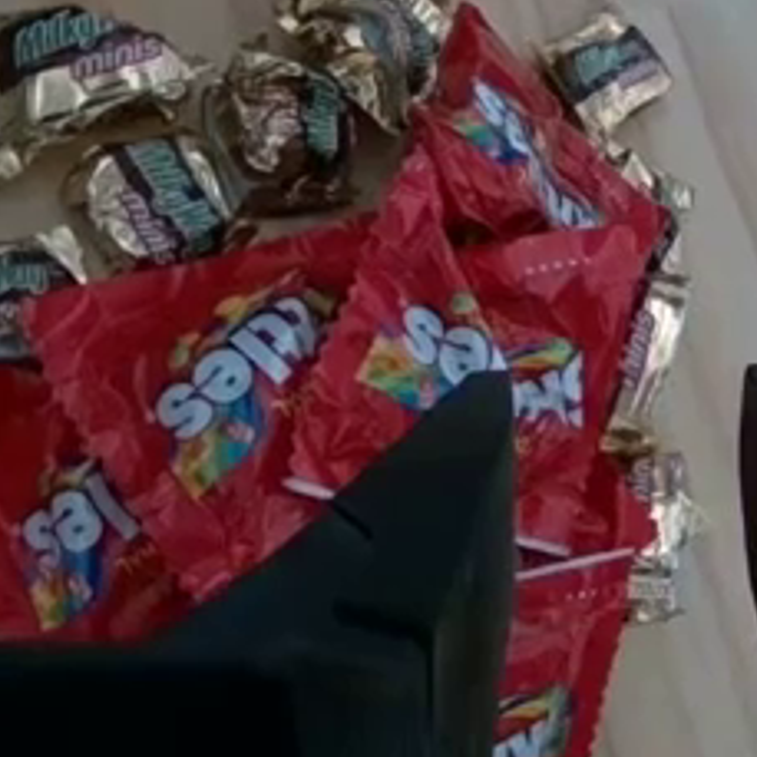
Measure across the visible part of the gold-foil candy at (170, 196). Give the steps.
Actual span ≈ 2.9 cm
Opposite edges: (82, 218), (220, 184)
Span in pixels = √((220 - 82)² + (218 - 184)²) = 142 px
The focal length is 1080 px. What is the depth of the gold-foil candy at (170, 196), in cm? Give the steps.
Distance = focal length × actual span / span in pixels = 1080 × 2.9 / 142 = 22.1 cm
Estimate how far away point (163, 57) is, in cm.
23.2
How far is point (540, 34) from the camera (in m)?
0.310
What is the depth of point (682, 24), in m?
0.340
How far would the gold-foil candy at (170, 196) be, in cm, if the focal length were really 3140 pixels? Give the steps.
Distance = focal length × actual span / span in pixels = 3140 × 2.9 / 142 = 64.1 cm
